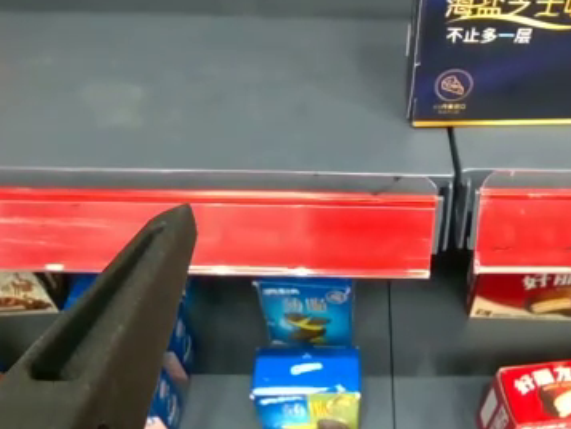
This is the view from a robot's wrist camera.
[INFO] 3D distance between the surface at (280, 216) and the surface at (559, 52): 0.140 m
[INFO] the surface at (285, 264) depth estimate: 0.246 m
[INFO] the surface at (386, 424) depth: 0.556 m
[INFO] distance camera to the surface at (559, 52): 0.212 m
